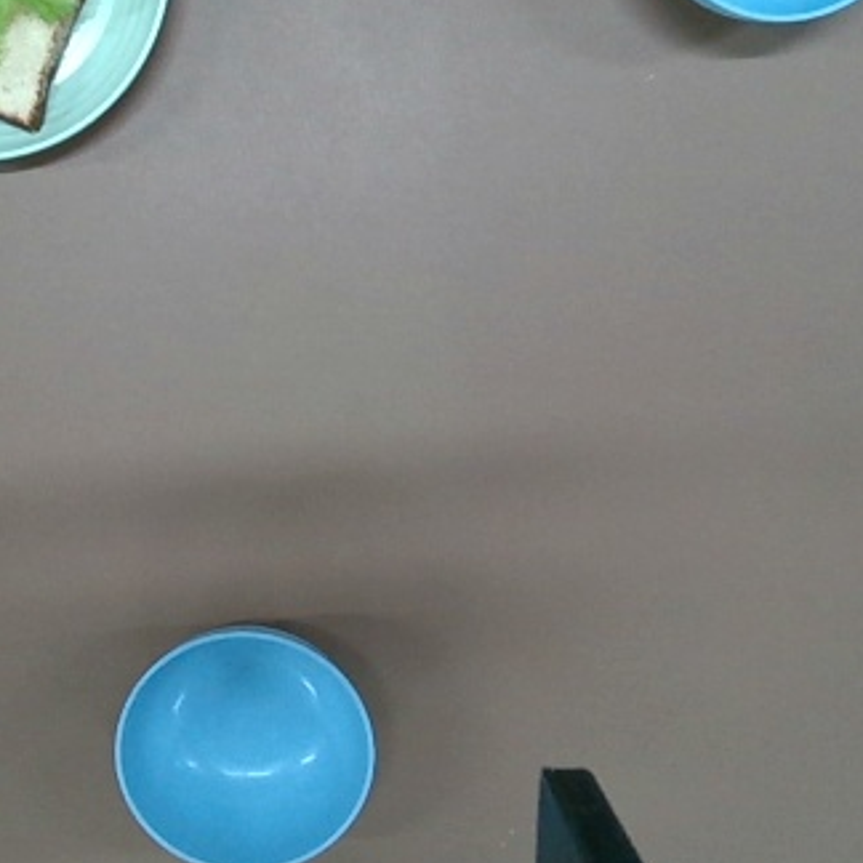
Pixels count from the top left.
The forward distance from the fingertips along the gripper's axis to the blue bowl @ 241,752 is 0.40 metres.
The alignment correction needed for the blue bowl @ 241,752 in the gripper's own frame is 0.03 metres to the left and 0.17 metres down.
